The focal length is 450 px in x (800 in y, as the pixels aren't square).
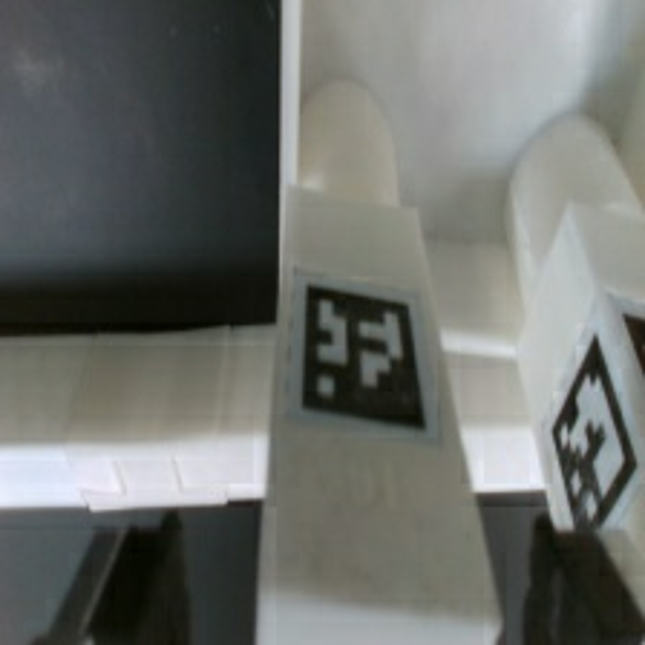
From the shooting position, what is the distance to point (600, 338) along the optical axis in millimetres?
98

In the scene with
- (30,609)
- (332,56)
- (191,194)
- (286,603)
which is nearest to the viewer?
(286,603)

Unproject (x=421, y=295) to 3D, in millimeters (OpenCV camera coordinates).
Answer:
(18, -2, 88)

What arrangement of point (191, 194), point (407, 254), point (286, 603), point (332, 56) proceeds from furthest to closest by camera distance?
point (191, 194) → point (332, 56) → point (407, 254) → point (286, 603)

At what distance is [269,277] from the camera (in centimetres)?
16.1

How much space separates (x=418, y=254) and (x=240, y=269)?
0.08 meters

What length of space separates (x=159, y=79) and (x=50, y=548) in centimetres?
16.3

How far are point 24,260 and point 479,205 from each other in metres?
0.15

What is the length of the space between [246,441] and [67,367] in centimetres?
6.7

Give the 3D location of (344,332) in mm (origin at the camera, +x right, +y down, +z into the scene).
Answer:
(3, 2, 80)

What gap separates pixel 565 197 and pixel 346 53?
0.204ft

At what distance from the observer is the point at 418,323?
0.275 ft

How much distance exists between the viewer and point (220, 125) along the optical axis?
138 mm

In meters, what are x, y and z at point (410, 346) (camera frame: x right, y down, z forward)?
(0.015, 0.003, 0.080)

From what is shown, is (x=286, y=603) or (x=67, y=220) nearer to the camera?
(x=286, y=603)

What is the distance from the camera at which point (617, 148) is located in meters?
0.14

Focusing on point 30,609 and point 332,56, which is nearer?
point 332,56

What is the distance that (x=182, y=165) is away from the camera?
0.14 metres

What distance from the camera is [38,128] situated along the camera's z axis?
0.14 meters

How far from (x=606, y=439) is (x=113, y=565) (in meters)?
0.09

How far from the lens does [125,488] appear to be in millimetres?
157

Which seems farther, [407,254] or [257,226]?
[257,226]

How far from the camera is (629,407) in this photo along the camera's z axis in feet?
0.29
